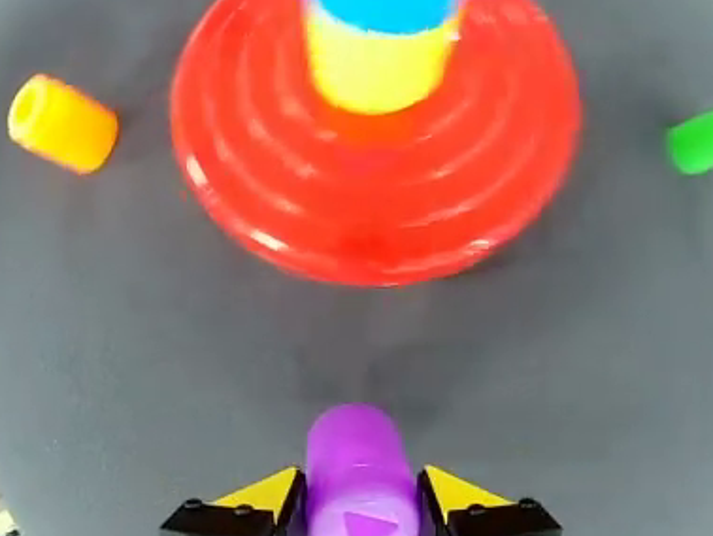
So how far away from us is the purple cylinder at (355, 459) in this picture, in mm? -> Approx. 102 millimetres.
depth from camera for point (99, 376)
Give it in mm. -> Approx. 169 millimetres.
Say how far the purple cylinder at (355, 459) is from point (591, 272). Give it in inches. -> Approx. 5.4 inches.
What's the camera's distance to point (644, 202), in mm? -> Approx. 164 millimetres.
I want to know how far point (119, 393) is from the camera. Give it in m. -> Approx. 0.168 metres.
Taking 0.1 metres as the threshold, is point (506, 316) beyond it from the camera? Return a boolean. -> True
